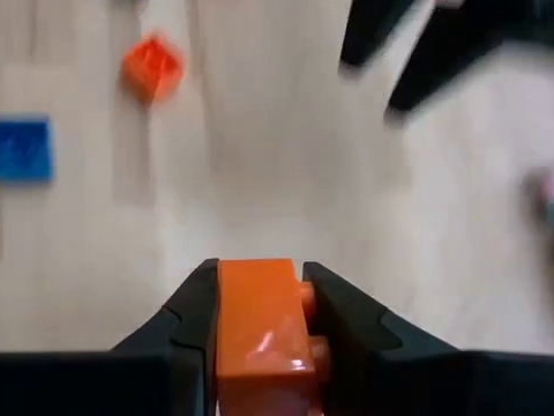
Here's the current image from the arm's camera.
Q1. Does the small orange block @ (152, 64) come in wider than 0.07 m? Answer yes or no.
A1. no

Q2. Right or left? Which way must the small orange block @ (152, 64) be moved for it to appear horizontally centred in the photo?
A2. right

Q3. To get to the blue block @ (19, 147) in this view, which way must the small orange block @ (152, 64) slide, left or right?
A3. left

